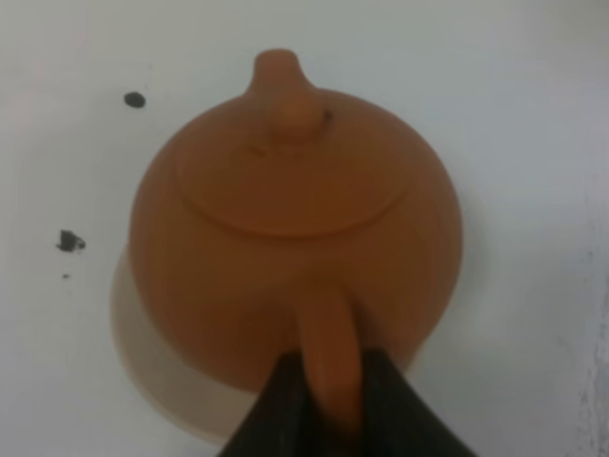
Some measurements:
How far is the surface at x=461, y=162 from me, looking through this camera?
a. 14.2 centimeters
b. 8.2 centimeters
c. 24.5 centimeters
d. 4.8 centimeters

c

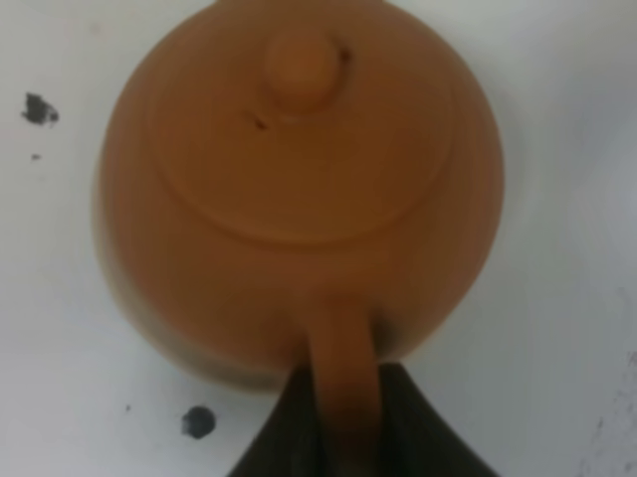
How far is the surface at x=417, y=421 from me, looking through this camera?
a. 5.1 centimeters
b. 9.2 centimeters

b

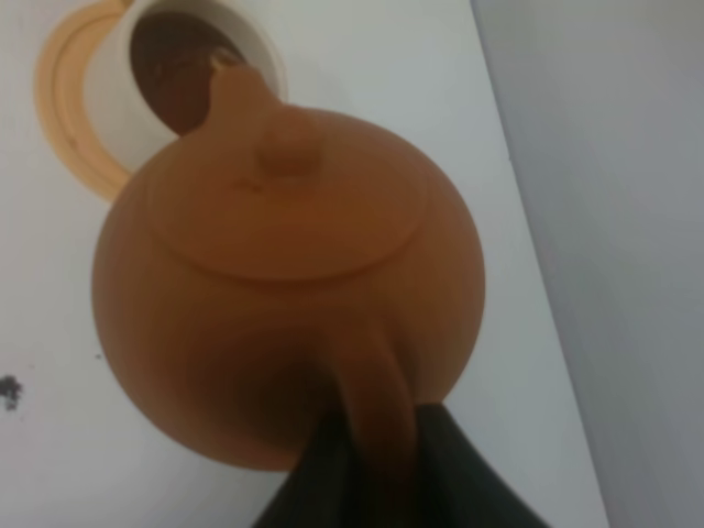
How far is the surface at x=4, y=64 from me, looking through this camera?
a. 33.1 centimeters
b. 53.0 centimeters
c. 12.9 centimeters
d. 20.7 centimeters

d

